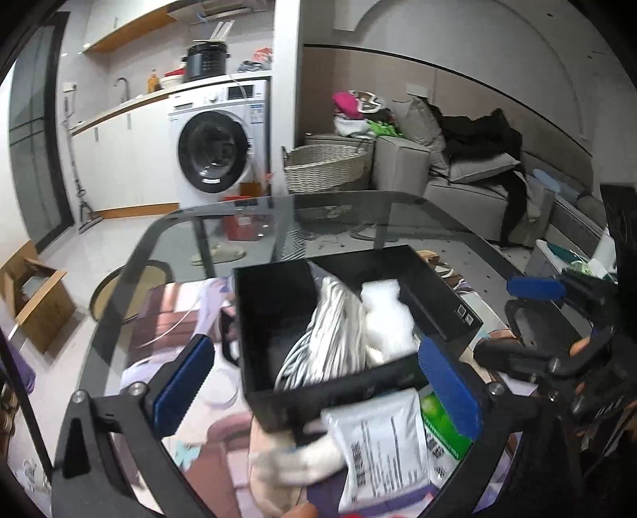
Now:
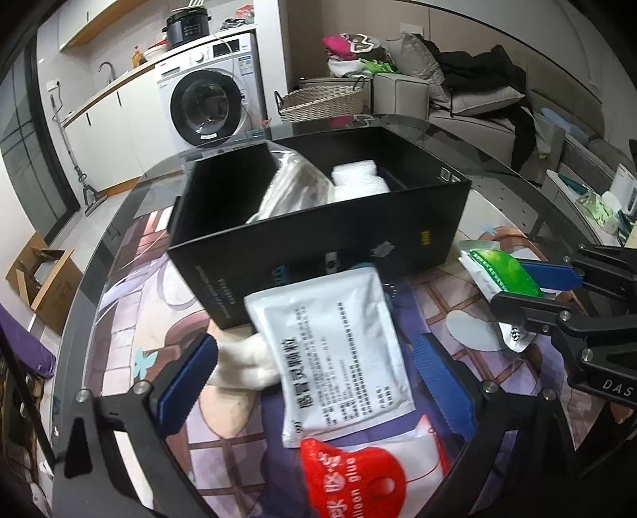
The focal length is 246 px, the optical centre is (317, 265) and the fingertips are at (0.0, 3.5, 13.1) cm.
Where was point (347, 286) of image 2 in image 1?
[397, 405]
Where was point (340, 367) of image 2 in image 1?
[386, 459]
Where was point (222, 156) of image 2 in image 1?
[264, 266]
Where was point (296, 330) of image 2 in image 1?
[360, 437]
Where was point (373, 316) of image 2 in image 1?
[412, 425]
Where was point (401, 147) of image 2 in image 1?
[421, 267]
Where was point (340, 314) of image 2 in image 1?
[391, 425]
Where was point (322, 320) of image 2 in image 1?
[378, 430]
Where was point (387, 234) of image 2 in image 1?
[415, 367]
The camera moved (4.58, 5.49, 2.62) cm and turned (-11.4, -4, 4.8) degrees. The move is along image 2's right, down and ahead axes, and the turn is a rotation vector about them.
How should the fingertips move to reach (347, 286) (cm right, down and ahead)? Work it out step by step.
Same point in image 1: (397, 405)
Lens distortion: too large to triangulate
Depth: about 12.5 cm
Right of the camera = (x - centre x) * depth / focal length = (347 - 317) * 12.5 / 246 = 1.5 cm
Down from the camera = (y - centre y) * depth / focal length = (286 - 265) * 12.5 / 246 = 1.1 cm
Offset = (right, down, depth) - fingertips = (1.5, 1.1, 12.5) - (0.0, 3.5, 13.1) = (1.5, -2.4, -0.6) cm
Between the fingers? no
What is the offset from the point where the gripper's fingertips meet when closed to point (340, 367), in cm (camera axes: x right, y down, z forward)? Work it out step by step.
Same point in image 1: (386, 459)
Lens distortion: too large to triangulate
Depth: about 11.2 cm
Right of the camera: about 1.1 cm
Down from the camera: about 5.0 cm
Offset = (right, down, depth) - fingertips = (1.1, 5.0, 11.2) - (0.0, 3.5, 13.1) = (1.1, 1.5, -1.9) cm
Between the fingers? yes
